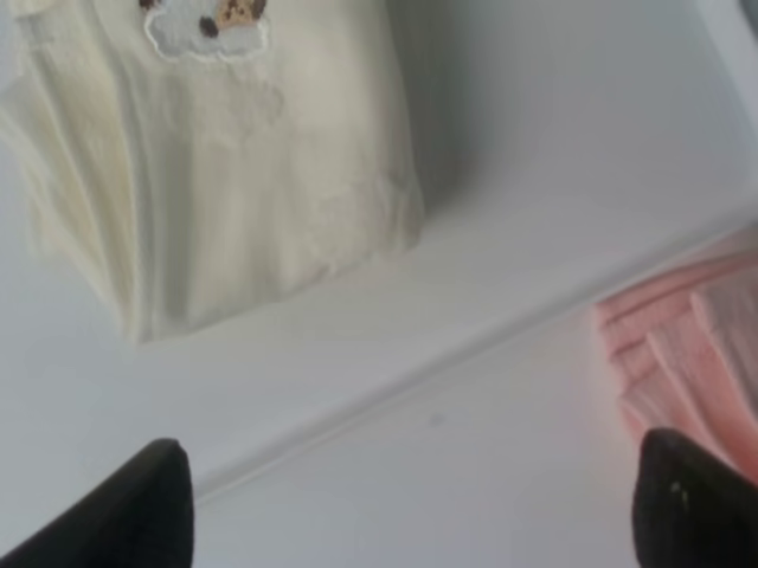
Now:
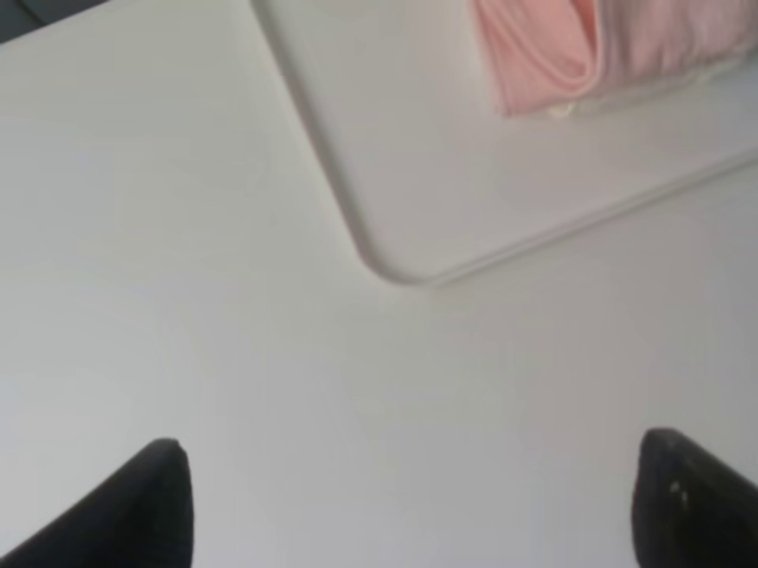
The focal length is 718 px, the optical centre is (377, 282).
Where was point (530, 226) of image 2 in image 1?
hidden
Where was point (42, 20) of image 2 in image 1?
out of view
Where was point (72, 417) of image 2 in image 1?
out of view
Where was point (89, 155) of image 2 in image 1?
out of view
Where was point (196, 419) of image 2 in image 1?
out of view
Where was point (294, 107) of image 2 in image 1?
out of view
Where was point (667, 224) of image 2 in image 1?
[330, 464]
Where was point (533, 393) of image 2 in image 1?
out of view
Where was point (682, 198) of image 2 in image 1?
[350, 425]
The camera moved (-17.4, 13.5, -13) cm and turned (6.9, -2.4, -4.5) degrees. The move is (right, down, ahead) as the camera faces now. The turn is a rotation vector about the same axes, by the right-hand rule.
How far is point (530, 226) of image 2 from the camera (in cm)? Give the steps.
Match in image 1: hidden, so can't triangulate
Estimated depth ≈ 40.2 cm
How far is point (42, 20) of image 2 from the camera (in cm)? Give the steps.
Match in image 1: out of view, so can't triangulate
Estimated depth ≈ 42.1 cm
